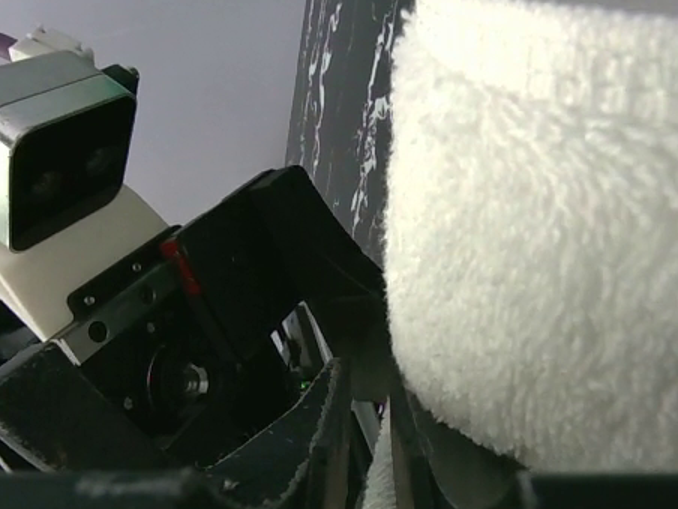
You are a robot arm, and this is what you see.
Operator: Which has the larger depth value, the surface at x=674, y=161 or the surface at x=36, y=437?
A: the surface at x=36, y=437 B: the surface at x=674, y=161
Robot: A
Operator: What's the depth of the surface at x=248, y=259 in this frame?
A: 8.0 inches B: 33.6 inches C: 16.4 inches
Robot: A
Operator: What distance separates the surface at x=209, y=262 from the surface at x=375, y=231?
A: 6.9 inches B: 13.5 inches C: 26.3 inches D: 3.6 inches
Robot: A
Operator: I want the one farther from the camera, the surface at x=198, y=201 or the surface at x=375, y=231.
A: the surface at x=375, y=231 B: the surface at x=198, y=201
Robot: B
Operator: How far is the surface at x=203, y=249 away from the surface at x=198, y=201?
A: 42.3 inches B: 20.0 inches
Robot: B
Operator: the depth at the surface at x=209, y=262?
A: 7.6 inches B: 12.6 inches
Robot: A
